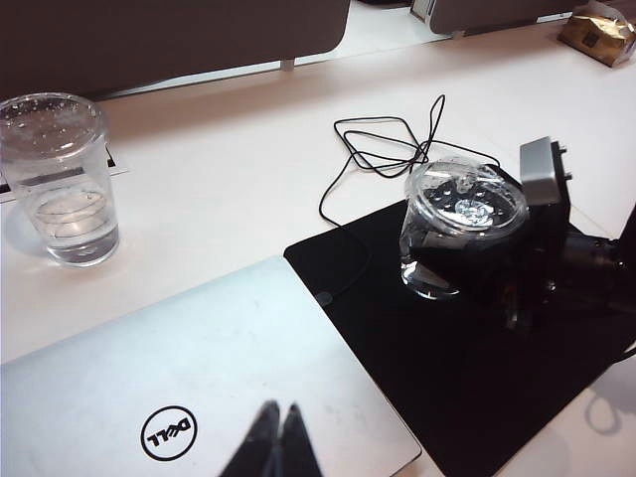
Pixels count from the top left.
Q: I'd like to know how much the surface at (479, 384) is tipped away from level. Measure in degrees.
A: 1
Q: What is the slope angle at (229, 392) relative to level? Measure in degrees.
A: 1
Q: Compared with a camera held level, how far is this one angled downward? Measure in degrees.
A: 48
